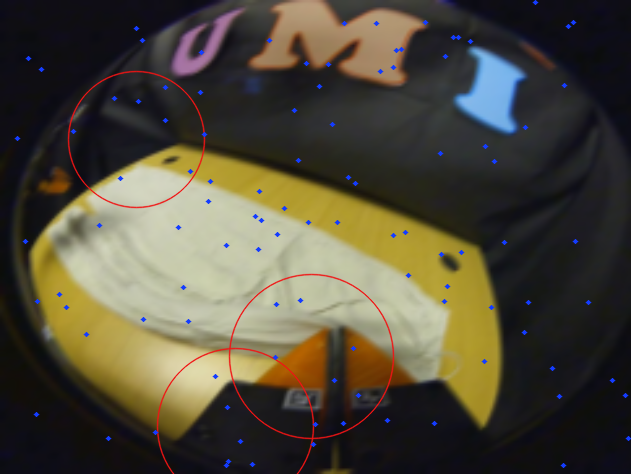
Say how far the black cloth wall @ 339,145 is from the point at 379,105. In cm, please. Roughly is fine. 14 centimeters
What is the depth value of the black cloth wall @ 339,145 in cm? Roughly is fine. 43 centimeters
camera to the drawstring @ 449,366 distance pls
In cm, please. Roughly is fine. 20 centimeters
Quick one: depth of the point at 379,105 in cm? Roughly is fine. 34 centimeters
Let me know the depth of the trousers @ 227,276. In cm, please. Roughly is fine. 27 centimeters
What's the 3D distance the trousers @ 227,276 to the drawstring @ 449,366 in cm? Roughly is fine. 35 centimeters
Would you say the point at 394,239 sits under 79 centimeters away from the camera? yes
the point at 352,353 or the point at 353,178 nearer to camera the point at 352,353
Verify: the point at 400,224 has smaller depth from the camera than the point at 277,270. no
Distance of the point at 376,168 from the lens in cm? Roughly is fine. 44 centimeters
